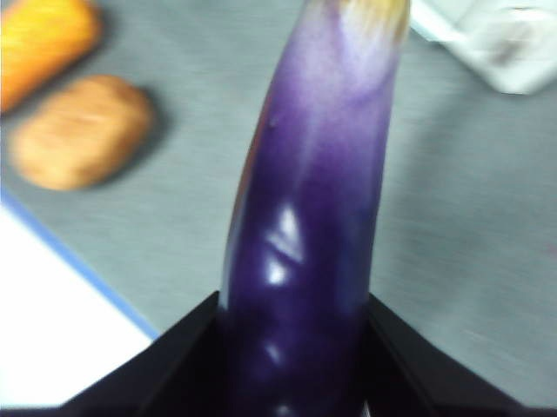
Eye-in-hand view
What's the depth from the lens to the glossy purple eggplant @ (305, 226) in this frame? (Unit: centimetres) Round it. 8 cm
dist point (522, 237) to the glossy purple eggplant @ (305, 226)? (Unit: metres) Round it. 0.29 m
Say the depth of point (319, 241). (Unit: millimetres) 80 mm
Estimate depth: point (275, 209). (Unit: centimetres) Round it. 8 cm
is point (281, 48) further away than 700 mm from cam no
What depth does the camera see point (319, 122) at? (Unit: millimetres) 82 mm
